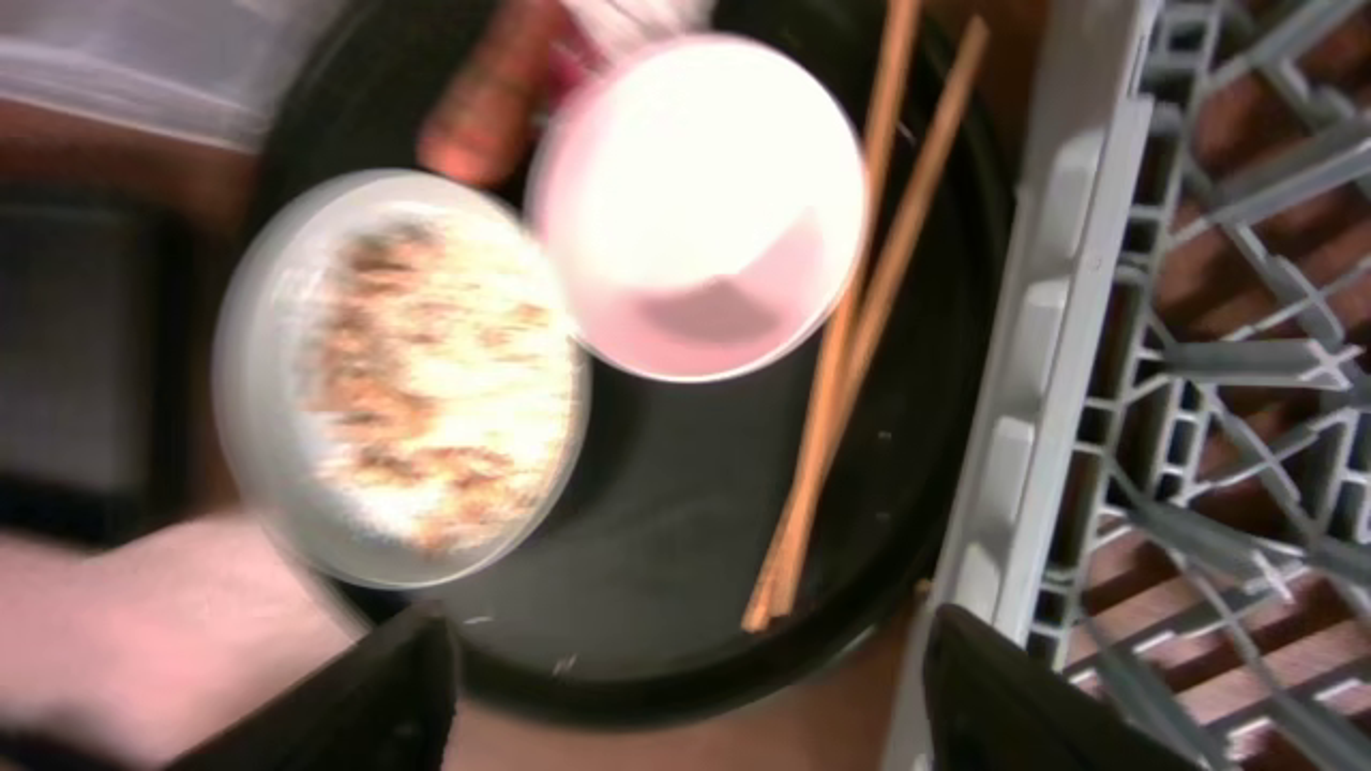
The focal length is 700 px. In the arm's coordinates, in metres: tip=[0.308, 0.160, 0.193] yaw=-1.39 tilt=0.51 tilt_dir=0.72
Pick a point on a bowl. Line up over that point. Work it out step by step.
Bowl: pixel (697, 183)
Going straight down, the gripper lands at: (811, 477)
Gap right in the image ≈ -0.049 m
Gap up in the image ≈ 0.120 m
Image right, in the arm's axes = (cos(yaw), sin(yaw)) = (cos(-1.39), sin(-1.39)) = (0.180, -0.984)
Image up, in the arm's axes = (-sin(yaw), cos(yaw)) = (0.984, 0.180)
Move = gap right * image right + gap up * image up = -0.049 * (0.180, -0.984) + 0.120 * (0.984, 0.180) = (0.109, 0.070) m
Target = tip + move = (0.308, 0.160) + (0.109, 0.070) = (0.417, 0.230) m
Distance to move = sqrt(0.109^2 + 0.070^2) = 0.130 m
Already lined up (within 0.02 m)? 0.130 >= 0.02, so no
